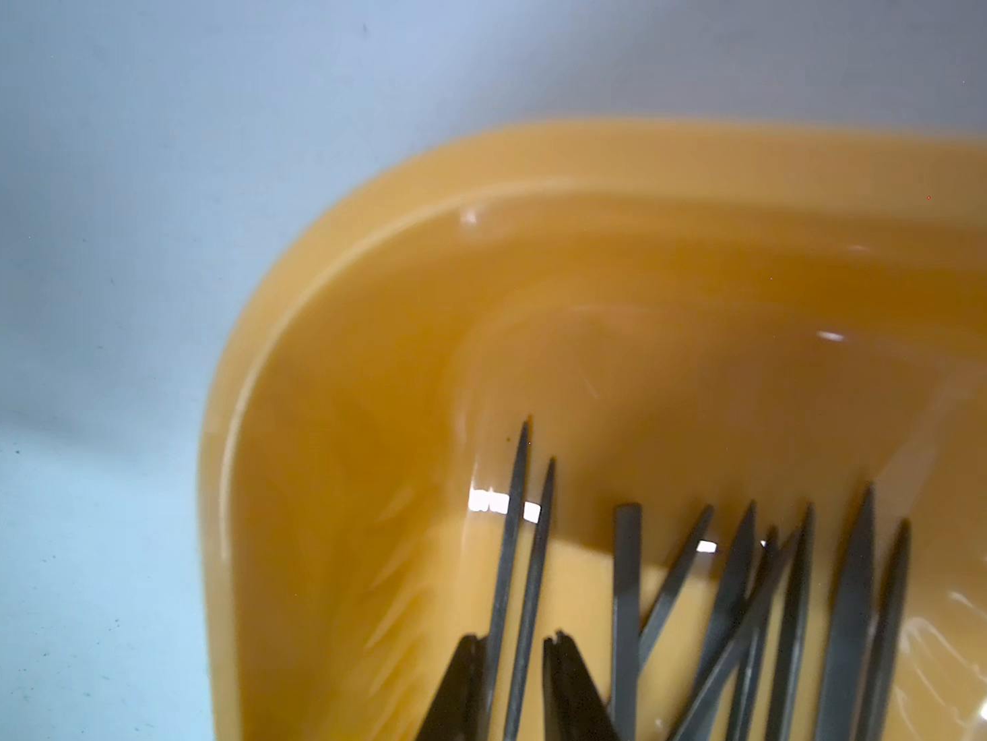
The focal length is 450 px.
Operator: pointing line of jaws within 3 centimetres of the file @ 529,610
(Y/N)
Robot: Y.
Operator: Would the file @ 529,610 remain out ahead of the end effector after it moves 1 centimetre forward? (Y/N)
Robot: Y.
